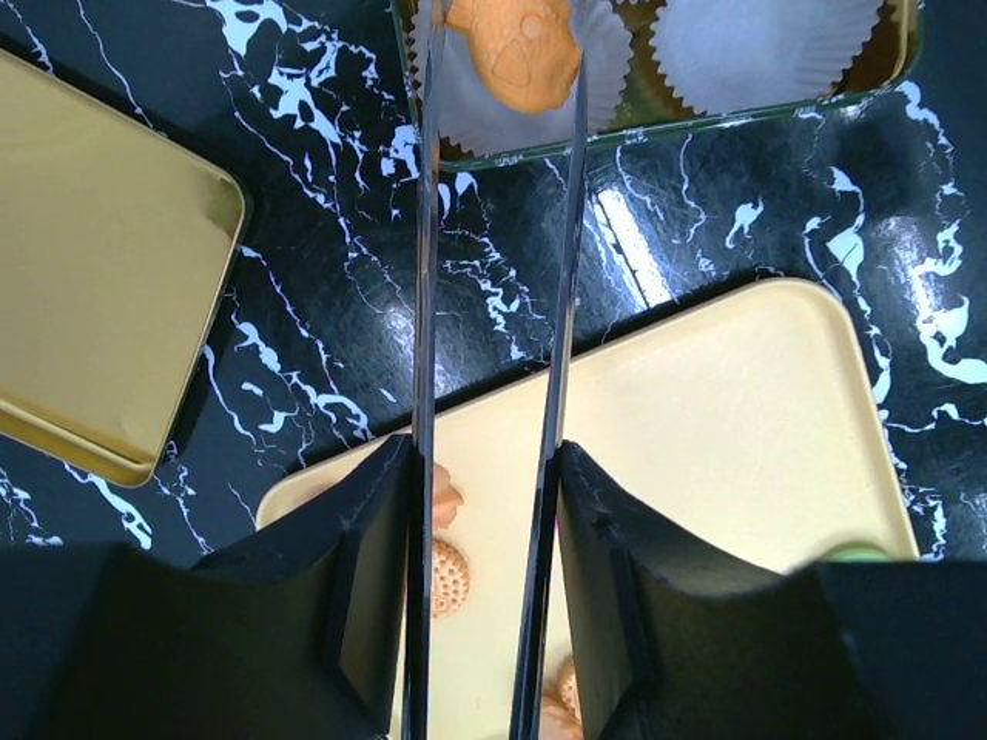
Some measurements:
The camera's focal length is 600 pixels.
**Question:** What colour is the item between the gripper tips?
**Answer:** Orange

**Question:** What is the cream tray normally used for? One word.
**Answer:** Serving

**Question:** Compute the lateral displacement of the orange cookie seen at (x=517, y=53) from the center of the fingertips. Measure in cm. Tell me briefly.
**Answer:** Around 0.8cm to the right.

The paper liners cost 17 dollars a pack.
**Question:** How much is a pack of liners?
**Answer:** A pack of liners costs 17 dollars.

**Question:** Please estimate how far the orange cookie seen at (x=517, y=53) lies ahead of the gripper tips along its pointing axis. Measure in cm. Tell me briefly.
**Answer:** Close to 12.3cm.

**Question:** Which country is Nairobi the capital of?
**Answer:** Kenya

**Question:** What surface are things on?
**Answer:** They are on a dark, marble-patterned surface with white veins.

